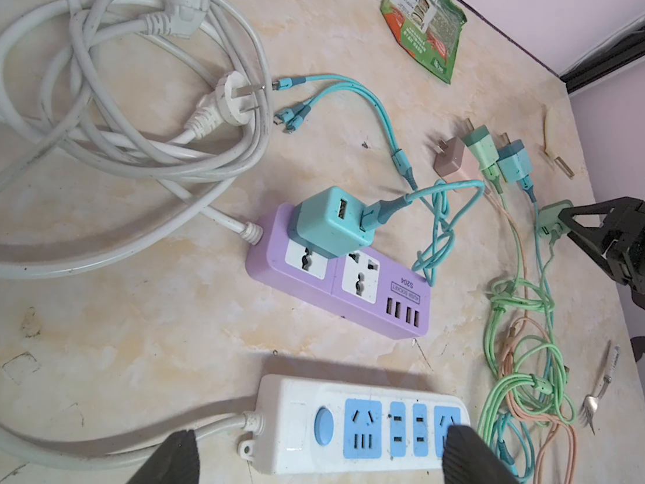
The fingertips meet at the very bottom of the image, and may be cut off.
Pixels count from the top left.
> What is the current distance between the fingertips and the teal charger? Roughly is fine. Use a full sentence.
Measured at the fingertips, my distance to the teal charger is 153 mm.
